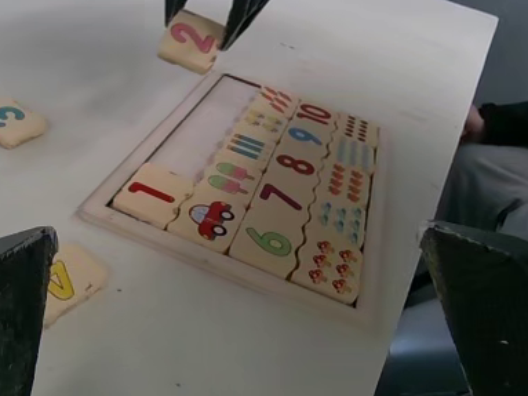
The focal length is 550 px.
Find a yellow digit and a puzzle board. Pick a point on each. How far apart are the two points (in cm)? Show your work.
Yellow digit: pixel (61, 283), depth ≈ 19.6 cm
Puzzle board: pixel (258, 185), depth ≈ 27.7 cm
Difference across the image ≈ 8.8 cm
Depth difference = 27.7 − 19.6 = 8.1 cm
Distance = √(difference across the image² + depth difference²) = √(8.8² + 8.1²) = 12.0 cm
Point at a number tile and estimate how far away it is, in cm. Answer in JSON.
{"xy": [3, 120], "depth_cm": 27.6}
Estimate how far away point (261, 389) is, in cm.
18.4
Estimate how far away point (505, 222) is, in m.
1.017
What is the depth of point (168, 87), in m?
0.356
